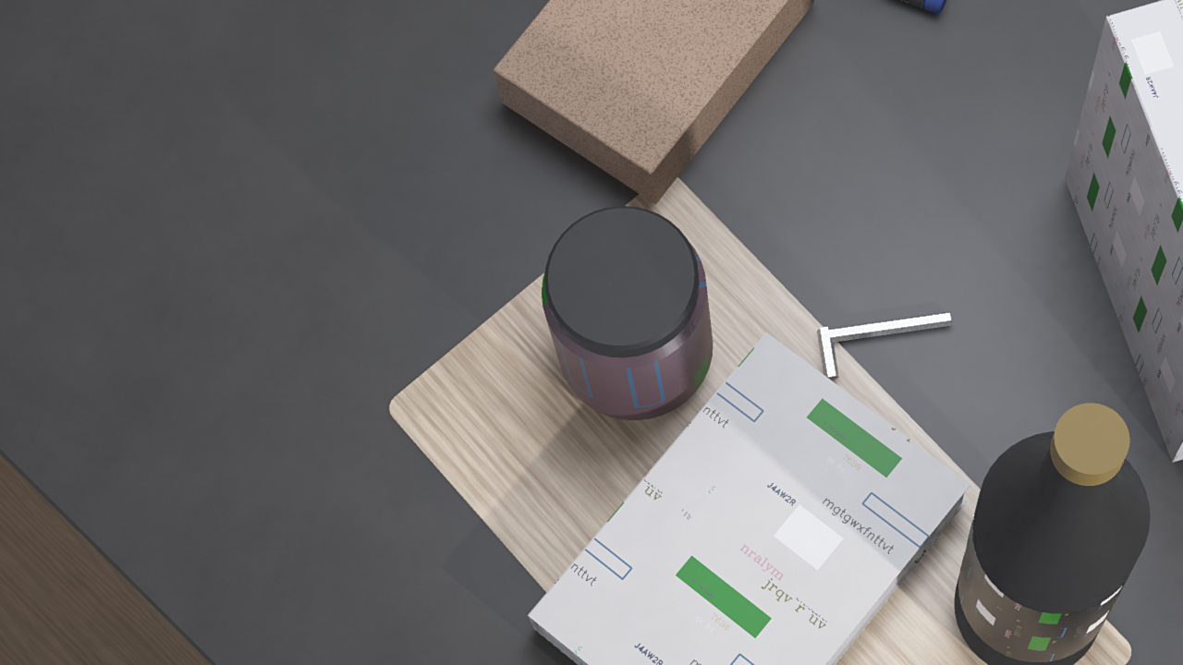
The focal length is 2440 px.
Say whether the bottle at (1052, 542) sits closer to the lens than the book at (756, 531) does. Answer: yes
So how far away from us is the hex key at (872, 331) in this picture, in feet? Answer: about 4.3 ft
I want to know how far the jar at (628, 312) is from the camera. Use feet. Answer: about 4.0 ft
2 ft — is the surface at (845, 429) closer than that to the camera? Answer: no
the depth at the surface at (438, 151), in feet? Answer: about 4.5 ft
